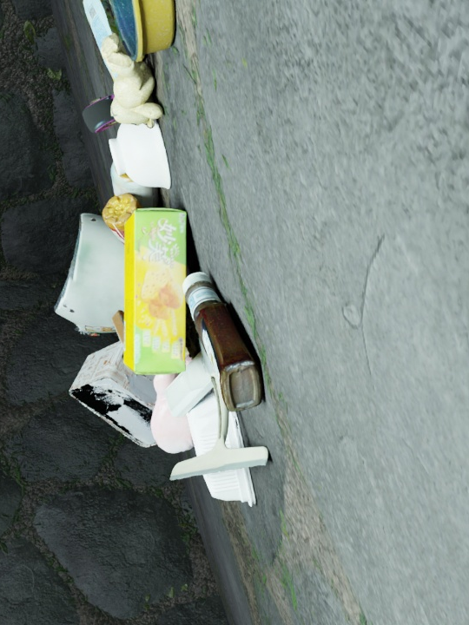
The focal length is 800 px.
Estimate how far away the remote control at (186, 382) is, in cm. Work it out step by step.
Opposite edges: (167, 406), (209, 369)
Physical span parallel to the image plane: about 7.6 cm
Apparent span = sqrt((209 - 167)^2 + (406 - 369)^2) = 56 px
Distance from the camera = focal length * physical span / apparent span = 800 * 7.6 / 56 = 108.6 cm
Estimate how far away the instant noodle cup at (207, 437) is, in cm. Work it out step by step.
Opposite edges: (209, 395), (233, 502)
Physical span parallel to the image plane: about 15.8 cm
Apparent span = sqrt((233 - 209)^2 + (502 - 395)^2) = 110 px
Distance from the camera = focal length * physical span / apparent span = 800 * 15.8 / 110 = 114.9 cm
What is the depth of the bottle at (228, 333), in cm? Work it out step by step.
Opposite edges: (195, 272), (251, 407)
Physical span parallel to the image plane: about 16.2 cm
Apparent span = sqrt((251 - 195)^2 + (407 - 272)^2) = 146 px
Distance from the camera = focal length * physical span / apparent span = 800 * 16.2 / 146 = 88.8 cm
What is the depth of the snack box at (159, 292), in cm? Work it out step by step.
Opposite edges: (157, 208), (153, 374)
Physical span parallel to the image plane: about 22.4 cm
Apparent span = sqrt((157 - 153)^2 + (374 - 208)^2) = 166 px
Distance from the camera = focal length * physical span / apparent span = 800 * 22.4 / 166 = 108.0 cm
